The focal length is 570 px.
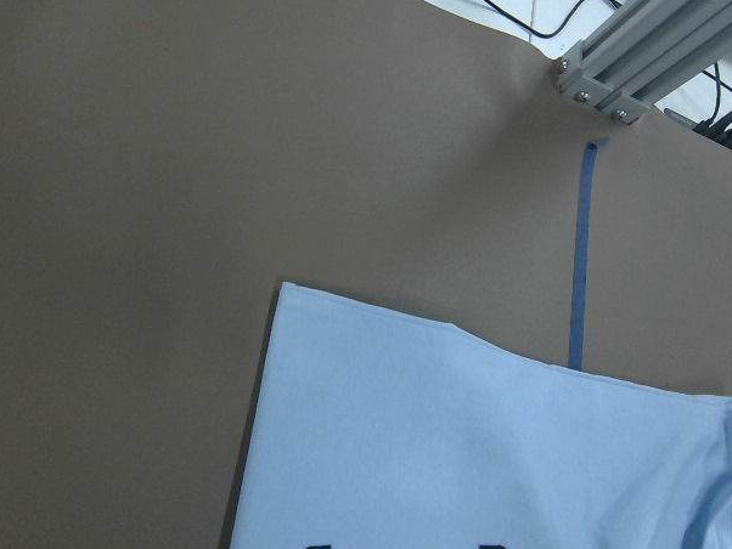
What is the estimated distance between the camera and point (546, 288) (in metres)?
0.35

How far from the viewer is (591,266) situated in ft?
1.20

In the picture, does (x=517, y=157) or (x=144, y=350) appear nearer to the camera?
(x=144, y=350)

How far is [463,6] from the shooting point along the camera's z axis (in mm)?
547

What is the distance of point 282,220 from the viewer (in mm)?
299

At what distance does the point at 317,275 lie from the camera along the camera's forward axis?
29.8 cm

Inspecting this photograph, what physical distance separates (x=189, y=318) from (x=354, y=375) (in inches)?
3.39

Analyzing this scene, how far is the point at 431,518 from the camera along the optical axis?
282 mm

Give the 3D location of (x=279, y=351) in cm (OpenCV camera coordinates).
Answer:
(-4.3, 3.8, 27.8)

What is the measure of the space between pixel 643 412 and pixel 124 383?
296 millimetres

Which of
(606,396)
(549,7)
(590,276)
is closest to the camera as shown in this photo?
(606,396)

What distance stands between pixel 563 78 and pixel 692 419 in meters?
0.24

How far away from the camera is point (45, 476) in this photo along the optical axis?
23.0 cm

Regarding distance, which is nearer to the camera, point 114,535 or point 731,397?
point 114,535

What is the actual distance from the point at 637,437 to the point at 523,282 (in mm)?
116

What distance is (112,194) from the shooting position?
27.2 centimetres

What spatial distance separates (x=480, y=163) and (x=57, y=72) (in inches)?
9.48

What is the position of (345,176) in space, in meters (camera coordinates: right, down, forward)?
(-0.011, -0.056, 0.321)

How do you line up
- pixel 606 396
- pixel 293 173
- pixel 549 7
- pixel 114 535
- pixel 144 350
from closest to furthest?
pixel 114 535
pixel 144 350
pixel 293 173
pixel 606 396
pixel 549 7

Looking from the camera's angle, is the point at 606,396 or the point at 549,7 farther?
the point at 549,7

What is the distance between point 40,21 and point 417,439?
0.936 ft

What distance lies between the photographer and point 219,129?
0.989 ft

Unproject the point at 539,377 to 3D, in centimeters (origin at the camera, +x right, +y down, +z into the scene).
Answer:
(10.0, 6.0, 32.8)
